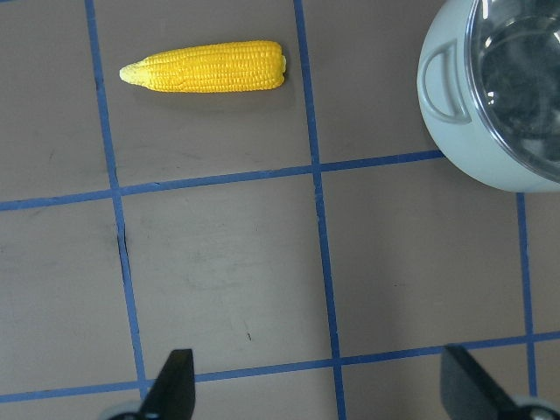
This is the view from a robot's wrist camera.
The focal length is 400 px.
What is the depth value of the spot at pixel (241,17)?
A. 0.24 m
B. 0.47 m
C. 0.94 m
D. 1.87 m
B.
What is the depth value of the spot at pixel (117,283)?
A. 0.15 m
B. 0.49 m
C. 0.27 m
B.
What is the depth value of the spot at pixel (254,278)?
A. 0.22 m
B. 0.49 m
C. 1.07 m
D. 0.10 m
B.
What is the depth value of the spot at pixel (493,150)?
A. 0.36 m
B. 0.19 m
A.
